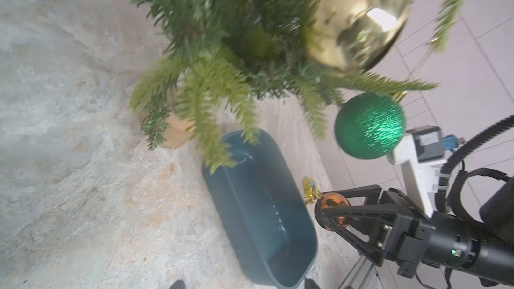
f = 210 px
<question>If the gripper were to line up with the green ornament at (370,120), would it shift left or right?</question>
<answer>Right.</answer>
<question>you're the gripper. is the gold ornament at (360,10) less than 10 inches from your fingertips? Answer yes or no.</question>
<answer>Yes.</answer>
<question>find the forward offset of the green ornament at (370,120) from the fingertips along the gripper's axis
Give it in inches.</question>
<answer>4.4 inches.</answer>
